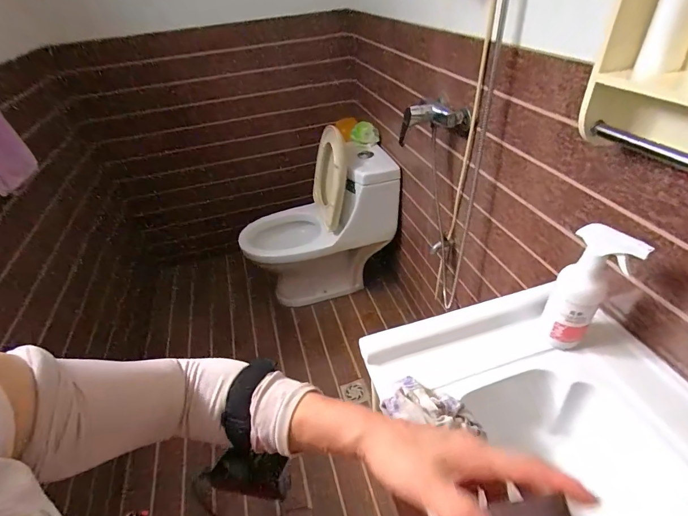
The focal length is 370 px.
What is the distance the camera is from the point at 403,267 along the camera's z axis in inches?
68.73

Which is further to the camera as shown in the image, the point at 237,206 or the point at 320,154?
the point at 237,206

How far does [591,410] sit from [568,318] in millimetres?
151

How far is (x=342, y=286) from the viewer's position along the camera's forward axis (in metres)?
1.90

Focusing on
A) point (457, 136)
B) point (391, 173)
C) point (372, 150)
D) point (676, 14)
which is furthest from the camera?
point (372, 150)

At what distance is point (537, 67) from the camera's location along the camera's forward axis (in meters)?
0.73

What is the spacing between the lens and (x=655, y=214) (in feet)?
1.94

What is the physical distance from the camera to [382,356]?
650mm

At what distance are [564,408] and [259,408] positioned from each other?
0.54 meters

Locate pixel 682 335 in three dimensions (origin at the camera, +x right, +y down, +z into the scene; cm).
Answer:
(53.9, 12.4, 58.7)

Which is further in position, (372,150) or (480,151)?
(372,150)

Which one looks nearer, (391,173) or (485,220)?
(485,220)

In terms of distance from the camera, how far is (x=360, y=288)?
1913 millimetres

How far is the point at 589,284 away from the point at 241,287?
166.1 centimetres

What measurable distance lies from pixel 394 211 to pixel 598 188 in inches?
36.68

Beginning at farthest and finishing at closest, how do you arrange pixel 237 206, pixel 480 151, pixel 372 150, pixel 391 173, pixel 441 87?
pixel 237 206, pixel 372 150, pixel 391 173, pixel 441 87, pixel 480 151

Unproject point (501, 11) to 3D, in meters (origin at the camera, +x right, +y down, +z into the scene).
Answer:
(0.329, -0.514, 0.769)

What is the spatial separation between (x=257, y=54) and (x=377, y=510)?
6.075 feet

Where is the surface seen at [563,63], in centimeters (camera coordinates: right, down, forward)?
(40.4, -35.9, 67.9)

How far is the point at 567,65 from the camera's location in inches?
26.46

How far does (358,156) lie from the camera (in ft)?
5.30

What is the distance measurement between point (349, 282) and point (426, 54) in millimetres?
1068

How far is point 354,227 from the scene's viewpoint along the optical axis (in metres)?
1.64
